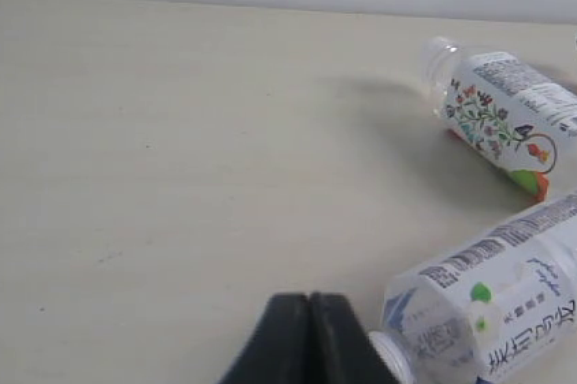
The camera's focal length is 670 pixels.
L/R of the white-labelled bottle at x=529, y=283 w.r.t. gripper	right
TCP advance needed to reach the white-labelled bottle at x=529, y=283 (inches)	6.6
